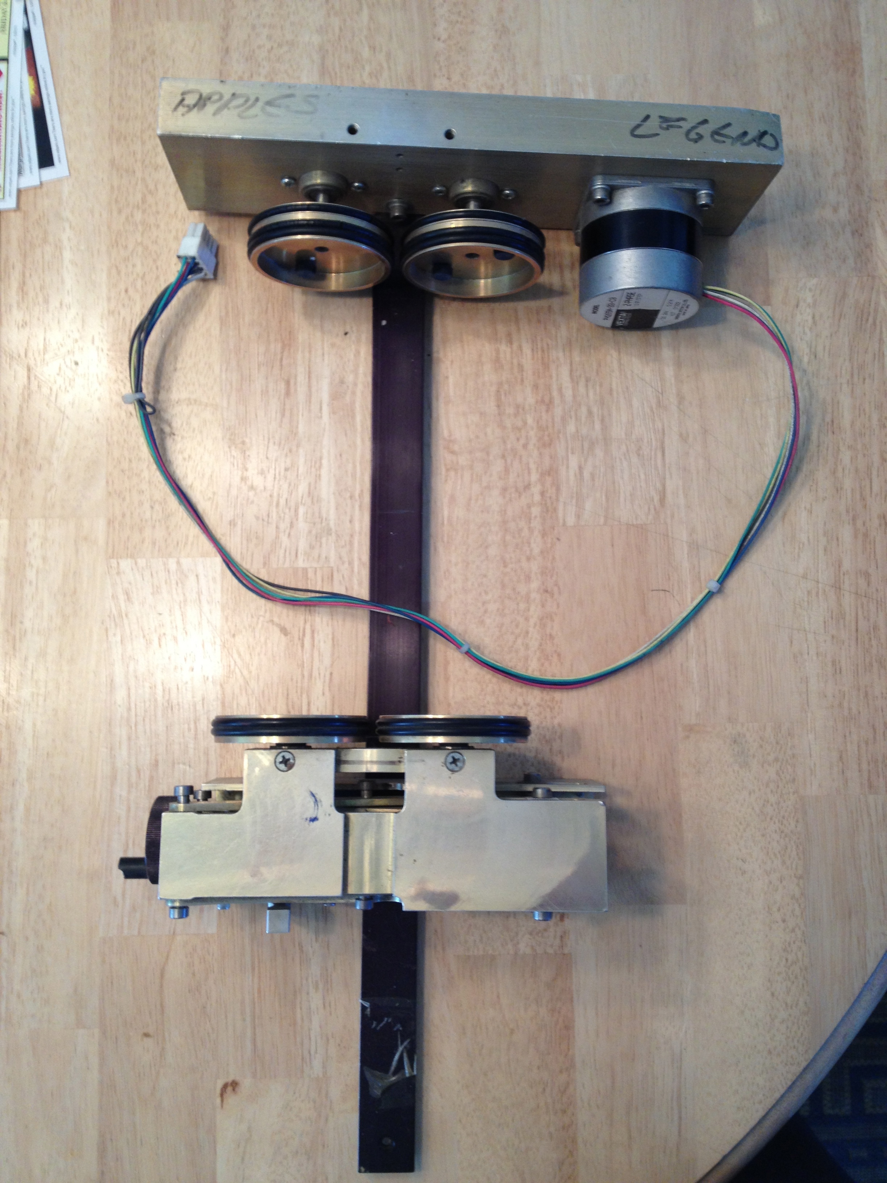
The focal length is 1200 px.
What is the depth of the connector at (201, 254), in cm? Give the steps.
Edges: (198, 222), (198, 279)
Physical span ≈ 2.8 cm
Span in pixels = 279 - 222 = 57 px
Distance from the camera = focal length · physical span / span in pixels = 1200 · 2.8 / 57 = 58.9 cm
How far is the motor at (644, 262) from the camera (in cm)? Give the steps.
Edges: (644, 177), (644, 330)
Physical span ≈ 7.2 cm
Span in pixels = 330 - 177 = 153 px
Distance from the camera = focal length · physical span / span in pixels = 1200 · 7.2 / 153 = 56.5 cm
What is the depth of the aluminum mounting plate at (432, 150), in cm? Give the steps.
Edges: (160, 142), (774, 174)
Physical span ≈ 28.9 cm
Span in pixels = √((774 - 160)² + (174 - 142)²) = 615 px
Distance from the camera = focal length · physical span / span in pixels = 1200 · 28.9 / 615 = 56.4 cm
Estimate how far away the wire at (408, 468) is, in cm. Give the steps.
Edges: (123, 397), (801, 435)
Physical span ≈ 32.3 cm
Span in pixels = √((801 - 123)² + (435 - 397)²) = 679 px
Distance from the camera = focal length · physical span / span in pixels = 1200 · 32.3 / 679 = 57.1 cm
